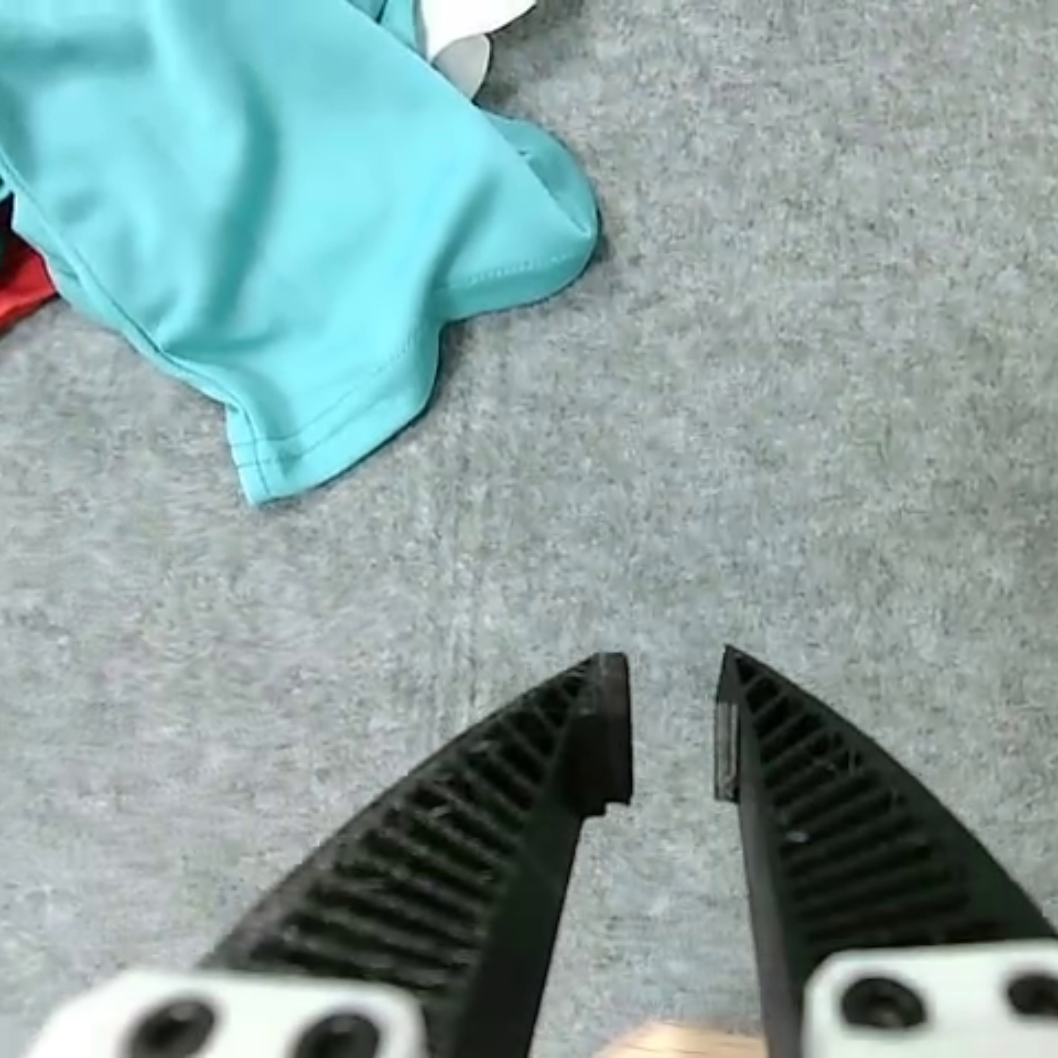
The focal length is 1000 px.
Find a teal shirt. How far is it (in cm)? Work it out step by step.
Location: (274, 199)
Edge pixels: (38, 252), (594, 252)
Apparent size = 594 - 38 = 556 px
Real size ≈ 16.0 cm
Depth = focal length × real size / apparent size = 1000 × 16.0 / 556 = 28.8 cm
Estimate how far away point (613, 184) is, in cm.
31.5
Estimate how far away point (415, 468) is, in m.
0.311
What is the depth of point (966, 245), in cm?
30.5
